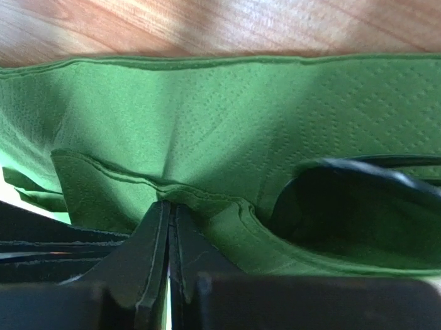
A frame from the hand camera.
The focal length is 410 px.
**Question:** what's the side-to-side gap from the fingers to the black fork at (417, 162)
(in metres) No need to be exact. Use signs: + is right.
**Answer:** 0.05

